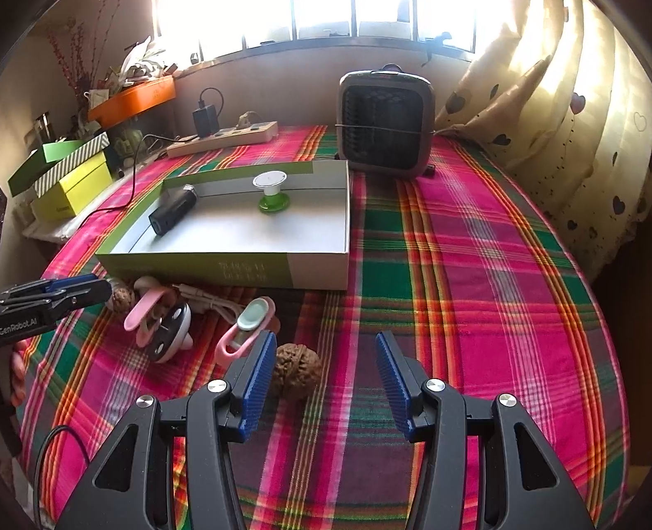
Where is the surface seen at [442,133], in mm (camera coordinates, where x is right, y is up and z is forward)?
(252, 285, 453)

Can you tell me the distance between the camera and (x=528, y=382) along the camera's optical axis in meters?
0.114

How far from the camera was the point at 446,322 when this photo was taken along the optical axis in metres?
0.155

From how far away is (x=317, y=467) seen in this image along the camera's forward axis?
3.85 inches

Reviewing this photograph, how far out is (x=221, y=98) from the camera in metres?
0.531

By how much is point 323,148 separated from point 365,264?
27.4cm

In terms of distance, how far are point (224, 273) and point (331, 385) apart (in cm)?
10.5

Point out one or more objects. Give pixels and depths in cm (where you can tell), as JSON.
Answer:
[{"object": "walnut", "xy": [296, 367], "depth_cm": 11.8}, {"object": "coiled cable", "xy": [214, 304]}, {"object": "plaid tablecloth", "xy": [470, 264], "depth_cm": 19.1}]

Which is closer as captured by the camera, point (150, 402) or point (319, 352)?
point (150, 402)

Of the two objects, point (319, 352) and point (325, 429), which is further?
point (319, 352)

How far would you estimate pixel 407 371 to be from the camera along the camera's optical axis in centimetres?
8.3

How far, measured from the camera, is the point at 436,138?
1.503 ft

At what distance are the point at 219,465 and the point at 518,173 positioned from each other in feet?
2.126

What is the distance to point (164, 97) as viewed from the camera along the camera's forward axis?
0.469 meters

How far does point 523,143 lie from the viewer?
15.35 inches

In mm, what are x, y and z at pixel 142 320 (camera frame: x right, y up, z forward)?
(-130, -38, 142)

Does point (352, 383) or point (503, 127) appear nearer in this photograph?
point (352, 383)

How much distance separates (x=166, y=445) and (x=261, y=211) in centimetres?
22.9
